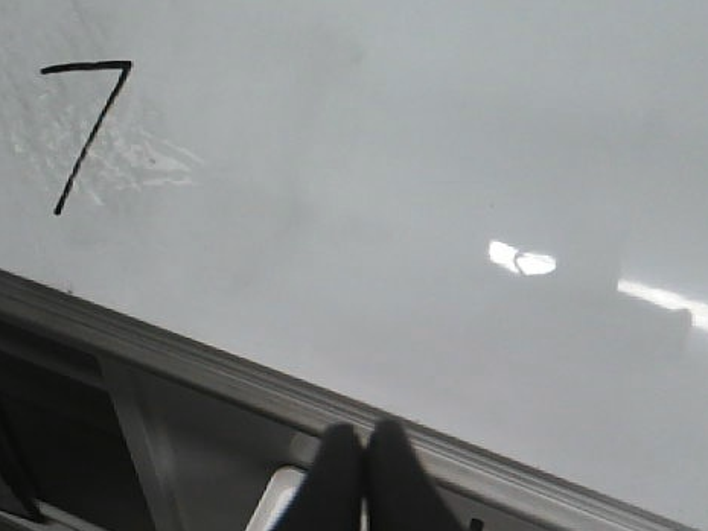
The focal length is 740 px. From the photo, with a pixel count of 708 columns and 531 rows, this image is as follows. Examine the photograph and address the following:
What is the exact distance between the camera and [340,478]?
9.2cm

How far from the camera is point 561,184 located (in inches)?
10.60

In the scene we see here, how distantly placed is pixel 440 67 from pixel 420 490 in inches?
8.59

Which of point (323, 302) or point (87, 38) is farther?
point (87, 38)

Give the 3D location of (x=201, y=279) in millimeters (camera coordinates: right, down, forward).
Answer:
(-65, 6, 318)

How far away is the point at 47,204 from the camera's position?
0.340 metres

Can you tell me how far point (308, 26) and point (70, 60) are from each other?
11.2 cm

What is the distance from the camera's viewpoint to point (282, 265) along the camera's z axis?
1.006ft

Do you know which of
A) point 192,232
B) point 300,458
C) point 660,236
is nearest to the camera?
point 660,236

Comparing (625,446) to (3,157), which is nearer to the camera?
(625,446)

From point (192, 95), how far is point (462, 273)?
0.135 meters

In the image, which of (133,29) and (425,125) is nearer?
(425,125)

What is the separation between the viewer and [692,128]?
25.4 cm

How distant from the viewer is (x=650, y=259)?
261 mm

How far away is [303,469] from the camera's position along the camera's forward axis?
43.4 centimetres

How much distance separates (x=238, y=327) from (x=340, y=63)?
0.116 meters

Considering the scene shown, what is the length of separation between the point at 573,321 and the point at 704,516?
81mm

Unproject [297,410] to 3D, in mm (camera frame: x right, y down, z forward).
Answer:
(-23, 59, 305)

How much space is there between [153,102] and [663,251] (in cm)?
21.3

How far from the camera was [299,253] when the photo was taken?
0.304m

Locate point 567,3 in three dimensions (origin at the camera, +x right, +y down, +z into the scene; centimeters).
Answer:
(7.5, -9.2, 26.4)

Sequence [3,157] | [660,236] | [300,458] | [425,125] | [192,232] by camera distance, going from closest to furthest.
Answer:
[660,236], [425,125], [192,232], [3,157], [300,458]

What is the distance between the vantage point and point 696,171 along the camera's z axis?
25.5 centimetres
